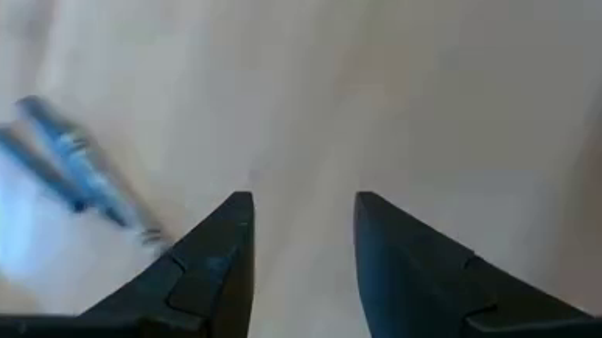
Q1. hey which is further back, pixel (x=473, y=306) or pixel (x=539, y=198)
A1. pixel (x=539, y=198)

Q2. Tell me how far it is between pixel (x=473, y=306) and pixel (x=120, y=211). Measure in cm. Roughly is fine.
A2. 20

Q3. Is pixel (x=294, y=335) further back in the scene than pixel (x=139, y=214)? (yes/no)
A3. No

Q4. does the camera sit more than 50 centimetres from pixel (x=120, y=211)
(yes/no)
A4. No

Q5. Using depth, how far is pixel (x=260, y=287) from pixel (x=539, y=198)? Measure in cm. Roughly is fine.
A5. 11

Q6. Verify: pixel (x=260, y=287) has smaller depth from the camera than pixel (x=80, y=84). (yes/no)
A6. Yes

Q7. What distance separates pixel (x=80, y=84) from pixel (x=294, y=335)? Measure in cm. Roughly is fine.
A7. 15

